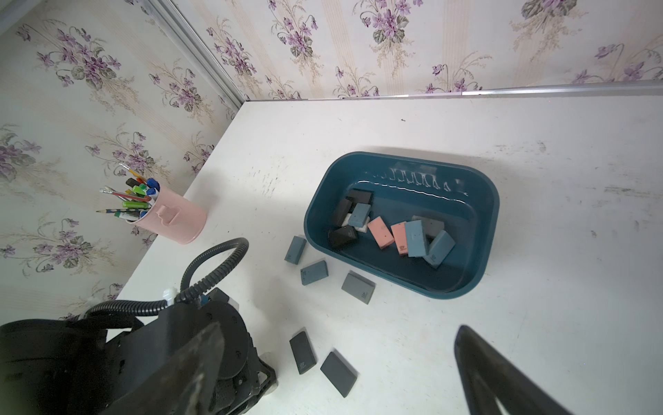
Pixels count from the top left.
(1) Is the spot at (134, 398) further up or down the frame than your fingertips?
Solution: Down.
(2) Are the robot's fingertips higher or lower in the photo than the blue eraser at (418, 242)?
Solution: Lower.
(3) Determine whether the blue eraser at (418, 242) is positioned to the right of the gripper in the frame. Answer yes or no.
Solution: Yes.
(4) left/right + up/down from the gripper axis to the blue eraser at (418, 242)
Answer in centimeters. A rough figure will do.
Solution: 11 centimeters right; 9 centimeters down.
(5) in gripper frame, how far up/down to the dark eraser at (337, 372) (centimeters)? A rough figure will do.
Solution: 23 centimeters down.
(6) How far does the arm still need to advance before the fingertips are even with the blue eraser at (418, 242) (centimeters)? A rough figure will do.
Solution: 20 centimeters.
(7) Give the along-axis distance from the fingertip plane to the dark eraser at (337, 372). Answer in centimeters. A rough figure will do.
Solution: 12 centimeters.
